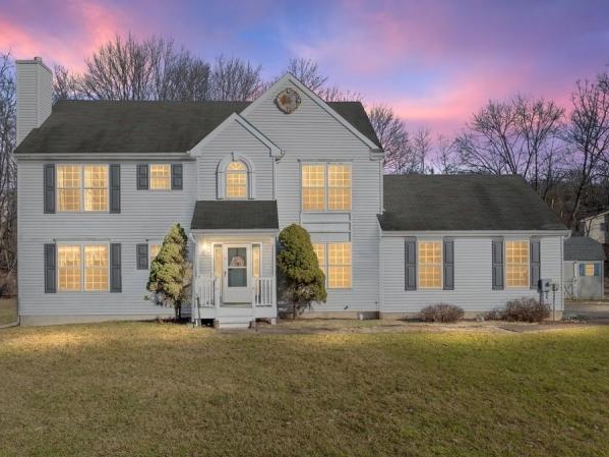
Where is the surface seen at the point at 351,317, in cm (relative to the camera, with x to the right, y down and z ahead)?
(154, 293, 1718)

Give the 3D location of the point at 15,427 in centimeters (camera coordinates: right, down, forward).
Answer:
(-389, 269, 677)

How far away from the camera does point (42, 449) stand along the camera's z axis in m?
6.06

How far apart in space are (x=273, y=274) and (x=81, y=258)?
6423 mm

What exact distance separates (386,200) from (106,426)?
13.7 metres

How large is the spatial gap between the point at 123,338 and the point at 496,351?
9089 millimetres

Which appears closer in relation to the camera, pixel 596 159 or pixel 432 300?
pixel 432 300

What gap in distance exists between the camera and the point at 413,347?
39.6 ft

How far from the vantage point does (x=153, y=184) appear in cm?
1677

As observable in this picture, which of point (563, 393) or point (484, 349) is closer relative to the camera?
point (563, 393)

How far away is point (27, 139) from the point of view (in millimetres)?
16969

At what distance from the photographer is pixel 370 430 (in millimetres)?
6861

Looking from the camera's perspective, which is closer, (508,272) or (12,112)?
(508,272)

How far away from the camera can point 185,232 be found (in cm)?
1656

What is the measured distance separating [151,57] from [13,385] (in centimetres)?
3643

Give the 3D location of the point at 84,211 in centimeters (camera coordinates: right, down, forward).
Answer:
(-718, -57, 1653)

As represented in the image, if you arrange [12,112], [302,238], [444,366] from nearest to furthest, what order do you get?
[444,366]
[302,238]
[12,112]

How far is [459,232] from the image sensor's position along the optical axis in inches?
683

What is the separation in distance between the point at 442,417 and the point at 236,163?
11.4 m

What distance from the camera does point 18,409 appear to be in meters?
7.54

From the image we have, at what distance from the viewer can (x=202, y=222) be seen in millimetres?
15659

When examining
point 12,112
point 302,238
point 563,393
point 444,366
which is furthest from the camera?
point 12,112

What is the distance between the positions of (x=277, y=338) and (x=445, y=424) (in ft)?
21.7
